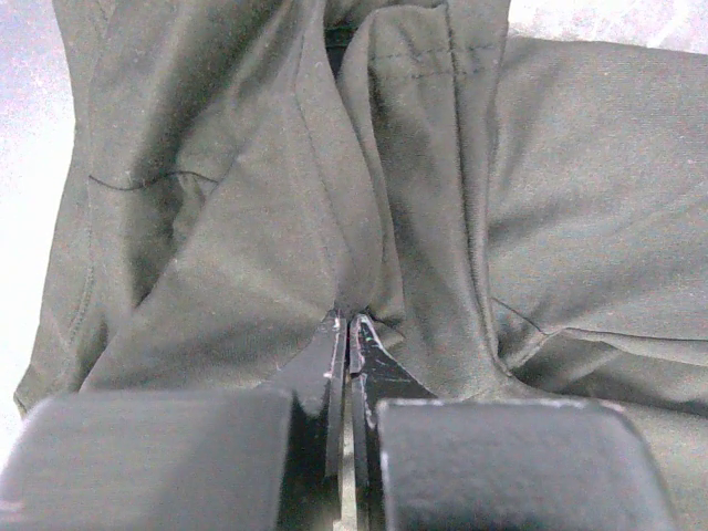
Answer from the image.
- camera to point <333, 259> distance pls
- 14.7 centimetres
- Depth reading at point <350, 30>?
- 14.1 centimetres
- Compared with point <347, 116>, is point <9, 274> closer to the camera? (yes/no)
- no
